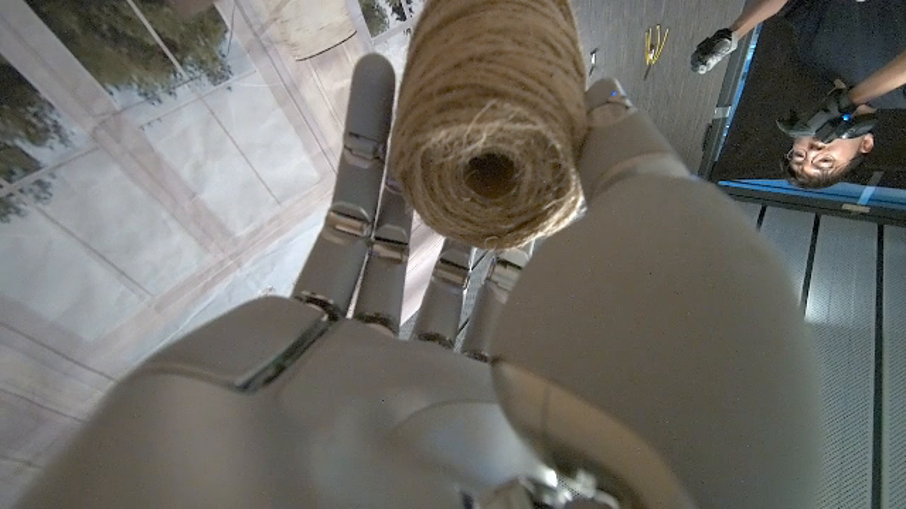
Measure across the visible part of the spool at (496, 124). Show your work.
Real size ~ 5.4 cm
Opposite edges: (395, 124), (585, 124)
Size in the image = 585 - 395 = 190 px
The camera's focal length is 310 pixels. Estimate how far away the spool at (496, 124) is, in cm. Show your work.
Distance from the camera = focal length * real size / size in the image = 310 * 5.4 / 190 = 8.8 cm
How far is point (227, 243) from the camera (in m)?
0.459
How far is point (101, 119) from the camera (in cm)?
34.1
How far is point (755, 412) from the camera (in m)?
0.042
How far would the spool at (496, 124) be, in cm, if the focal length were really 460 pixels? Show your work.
Distance from the camera = focal length * real size / size in the image = 460 * 5.4 / 190 = 13.1 cm
